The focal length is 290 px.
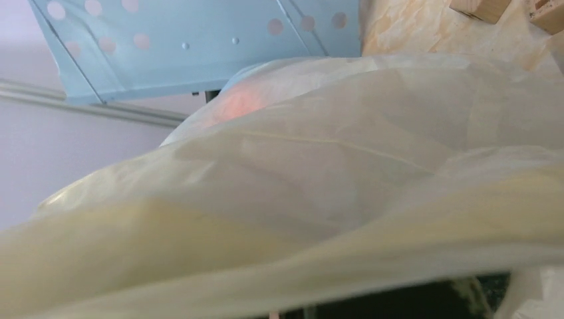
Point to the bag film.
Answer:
[299,218]

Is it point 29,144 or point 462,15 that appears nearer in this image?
point 462,15

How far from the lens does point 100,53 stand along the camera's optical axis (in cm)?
36.2

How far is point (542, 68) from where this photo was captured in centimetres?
21.0

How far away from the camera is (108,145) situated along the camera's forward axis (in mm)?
665

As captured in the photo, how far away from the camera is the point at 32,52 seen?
0.586 meters

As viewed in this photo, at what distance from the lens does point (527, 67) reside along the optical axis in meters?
0.219

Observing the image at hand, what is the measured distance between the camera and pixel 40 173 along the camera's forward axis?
23.14 inches

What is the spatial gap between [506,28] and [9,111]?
0.846 m

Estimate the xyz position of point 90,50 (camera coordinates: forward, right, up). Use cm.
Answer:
(36.0, -24.3, 14.1)

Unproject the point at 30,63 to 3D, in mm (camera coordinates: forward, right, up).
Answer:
(595, -528, 205)

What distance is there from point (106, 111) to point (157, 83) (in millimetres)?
396

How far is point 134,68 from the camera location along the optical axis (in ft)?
1.228

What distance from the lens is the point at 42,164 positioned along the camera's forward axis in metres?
0.594

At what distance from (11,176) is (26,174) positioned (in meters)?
0.023

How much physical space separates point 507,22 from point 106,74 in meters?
0.439

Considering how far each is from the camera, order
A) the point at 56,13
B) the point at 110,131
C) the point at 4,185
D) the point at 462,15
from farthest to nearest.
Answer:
the point at 110,131
the point at 4,185
the point at 56,13
the point at 462,15

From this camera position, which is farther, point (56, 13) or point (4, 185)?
point (4, 185)
